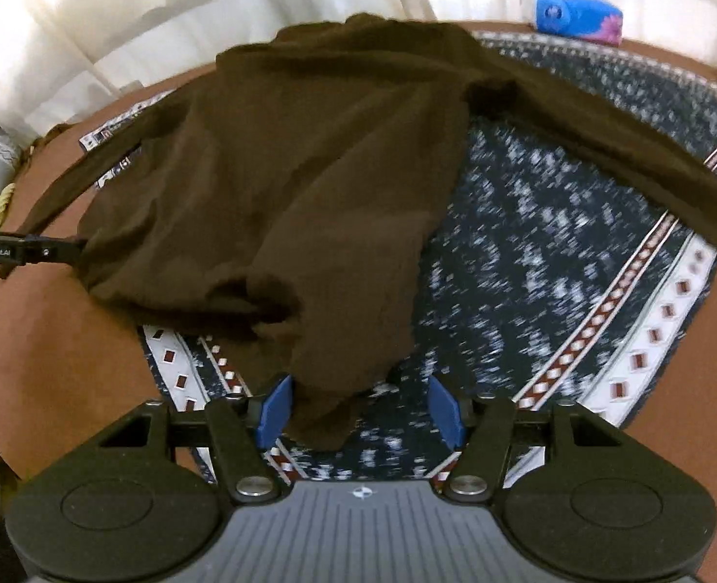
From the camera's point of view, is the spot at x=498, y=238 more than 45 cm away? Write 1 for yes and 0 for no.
0
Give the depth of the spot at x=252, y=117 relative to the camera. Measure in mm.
Approximately 301 mm.
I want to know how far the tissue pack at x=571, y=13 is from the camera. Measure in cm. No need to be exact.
Approximately 30 cm.
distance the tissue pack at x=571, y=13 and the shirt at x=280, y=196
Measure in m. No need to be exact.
Approximately 0.45 m.
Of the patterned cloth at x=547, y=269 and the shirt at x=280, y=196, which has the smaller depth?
The patterned cloth.
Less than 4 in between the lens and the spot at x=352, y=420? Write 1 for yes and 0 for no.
0
